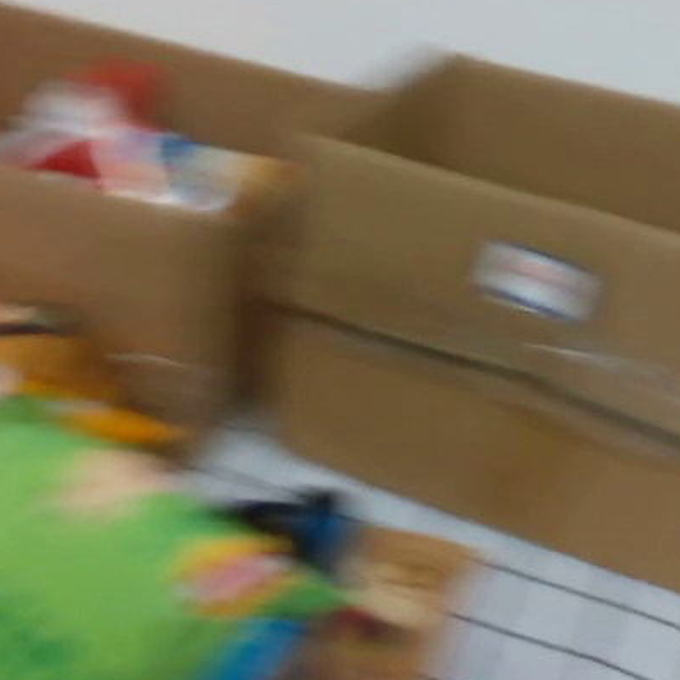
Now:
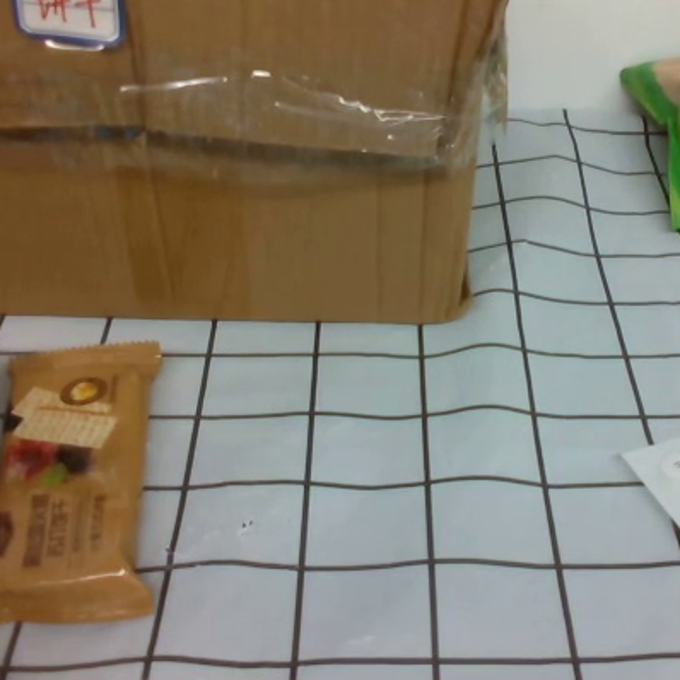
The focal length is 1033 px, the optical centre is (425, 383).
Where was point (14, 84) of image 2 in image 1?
[455, 318]
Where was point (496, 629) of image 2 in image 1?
out of view
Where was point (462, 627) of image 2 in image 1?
out of view
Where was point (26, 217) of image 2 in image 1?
[419, 417]
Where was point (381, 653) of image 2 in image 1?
out of view
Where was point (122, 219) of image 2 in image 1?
[495, 441]
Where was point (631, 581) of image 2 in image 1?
out of view
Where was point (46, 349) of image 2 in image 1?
[394, 527]
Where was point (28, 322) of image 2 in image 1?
[384, 498]
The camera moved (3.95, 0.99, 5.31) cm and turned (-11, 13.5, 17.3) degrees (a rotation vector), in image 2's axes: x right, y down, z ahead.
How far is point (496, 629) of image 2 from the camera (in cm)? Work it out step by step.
Match in image 1: out of view, so can't triangulate
Estimated depth ≈ 38.1 cm
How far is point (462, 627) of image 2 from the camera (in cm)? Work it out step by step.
Match in image 1: out of view, so can't triangulate
Estimated depth ≈ 38.0 cm
